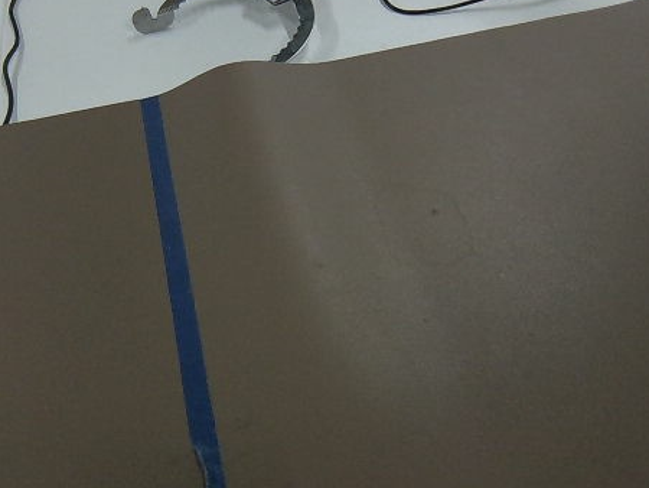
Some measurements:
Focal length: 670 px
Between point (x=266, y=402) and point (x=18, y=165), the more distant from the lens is point (x=18, y=165).
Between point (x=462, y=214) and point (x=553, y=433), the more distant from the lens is point (x=462, y=214).
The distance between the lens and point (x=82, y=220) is 313 mm.
